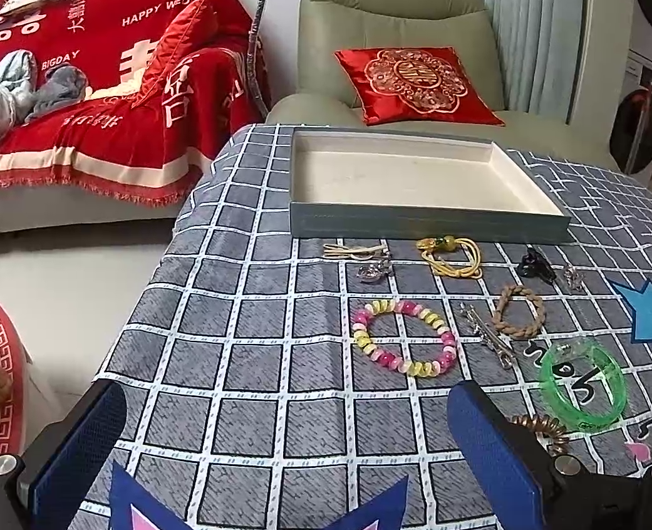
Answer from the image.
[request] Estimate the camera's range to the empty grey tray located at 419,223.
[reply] About 33.6 cm
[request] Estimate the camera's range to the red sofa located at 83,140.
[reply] About 89.6 cm
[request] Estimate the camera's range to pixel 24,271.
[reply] About 107.3 cm
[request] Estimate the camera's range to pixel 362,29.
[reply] About 116.6 cm
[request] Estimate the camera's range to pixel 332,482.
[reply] About 17.3 cm
